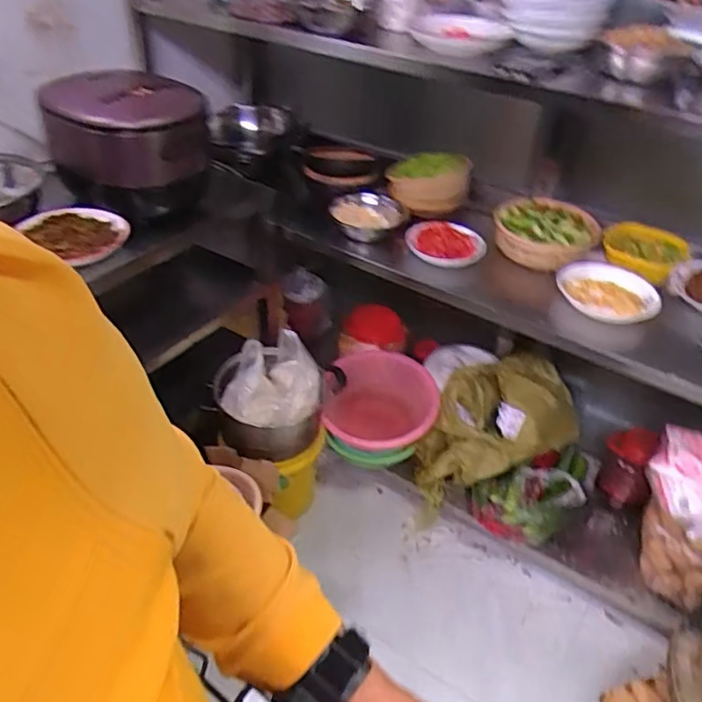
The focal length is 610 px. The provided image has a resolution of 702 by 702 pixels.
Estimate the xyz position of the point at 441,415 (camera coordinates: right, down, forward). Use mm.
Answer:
(243, 174, 1653)

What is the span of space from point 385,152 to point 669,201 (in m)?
0.734

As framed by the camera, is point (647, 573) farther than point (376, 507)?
No

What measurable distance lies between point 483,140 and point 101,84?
0.761m

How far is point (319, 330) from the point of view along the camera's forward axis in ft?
6.813

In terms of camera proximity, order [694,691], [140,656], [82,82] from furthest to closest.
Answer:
1. [82,82]
2. [694,691]
3. [140,656]

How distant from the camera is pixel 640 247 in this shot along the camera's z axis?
52.99 inches

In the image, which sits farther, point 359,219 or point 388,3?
point 359,219

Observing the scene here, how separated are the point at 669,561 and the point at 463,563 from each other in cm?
48.3

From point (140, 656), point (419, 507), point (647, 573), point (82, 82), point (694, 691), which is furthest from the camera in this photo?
point (419, 507)

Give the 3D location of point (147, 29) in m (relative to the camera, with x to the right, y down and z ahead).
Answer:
(-0.523, -0.826, 1.575)

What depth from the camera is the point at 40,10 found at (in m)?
1.271

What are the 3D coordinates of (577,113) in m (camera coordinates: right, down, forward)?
(0.353, -0.371, 0.956)

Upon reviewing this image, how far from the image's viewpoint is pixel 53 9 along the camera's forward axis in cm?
128.0

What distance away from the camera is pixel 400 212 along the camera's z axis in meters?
1.510

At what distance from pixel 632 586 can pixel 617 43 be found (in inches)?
45.69

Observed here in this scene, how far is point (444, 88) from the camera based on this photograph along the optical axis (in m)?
1.081

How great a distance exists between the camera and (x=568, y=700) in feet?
4.645

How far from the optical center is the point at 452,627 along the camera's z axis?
5.132 feet

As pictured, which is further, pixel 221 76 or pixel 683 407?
pixel 221 76

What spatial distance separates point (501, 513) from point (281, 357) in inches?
26.43

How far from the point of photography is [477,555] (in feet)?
5.222

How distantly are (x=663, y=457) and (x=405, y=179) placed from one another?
0.847 meters
